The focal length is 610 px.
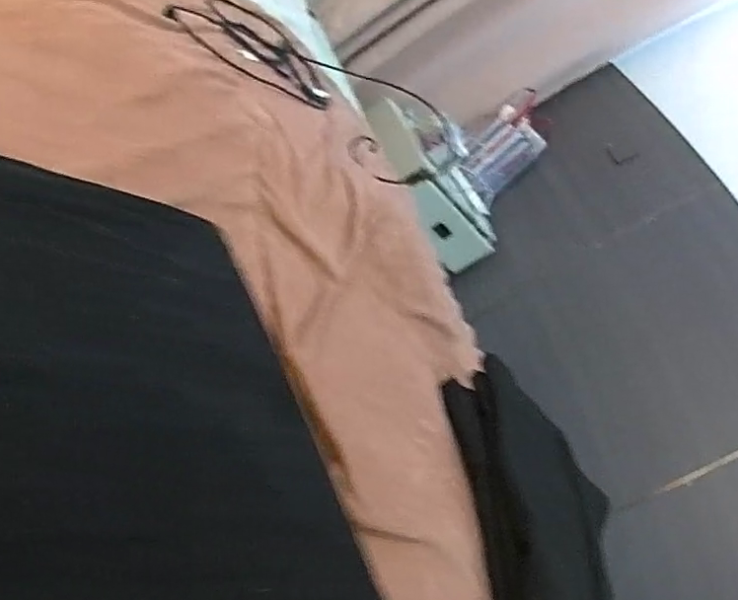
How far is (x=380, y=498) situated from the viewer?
41.1 centimetres

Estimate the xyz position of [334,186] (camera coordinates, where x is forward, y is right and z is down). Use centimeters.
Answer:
(64.7, -3.4, -12.4)

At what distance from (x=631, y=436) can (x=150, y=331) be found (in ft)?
4.82

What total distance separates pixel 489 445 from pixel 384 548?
0.737ft

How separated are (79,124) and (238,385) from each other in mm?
247

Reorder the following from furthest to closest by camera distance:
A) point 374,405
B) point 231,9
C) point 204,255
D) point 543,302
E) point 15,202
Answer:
point 543,302
point 231,9
point 374,405
point 204,255
point 15,202

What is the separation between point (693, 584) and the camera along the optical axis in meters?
1.20

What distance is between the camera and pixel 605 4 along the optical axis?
164.4 centimetres

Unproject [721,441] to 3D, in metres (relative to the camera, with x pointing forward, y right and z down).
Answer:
(1.313, 0.893, 0.284)

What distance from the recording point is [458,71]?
1737mm

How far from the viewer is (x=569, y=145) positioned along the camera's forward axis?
1893mm

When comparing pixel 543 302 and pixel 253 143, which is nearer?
pixel 253 143

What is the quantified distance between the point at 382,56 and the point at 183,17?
109.0 cm

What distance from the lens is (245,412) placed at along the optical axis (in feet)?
0.77

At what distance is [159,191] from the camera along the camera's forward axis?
0.40 m

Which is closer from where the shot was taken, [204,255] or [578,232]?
[204,255]

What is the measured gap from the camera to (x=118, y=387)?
19.6 centimetres

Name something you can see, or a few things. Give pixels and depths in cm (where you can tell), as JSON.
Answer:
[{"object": "black pants", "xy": [544, 524], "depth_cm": 51.1}, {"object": "black cable", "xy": [256, 40]}]
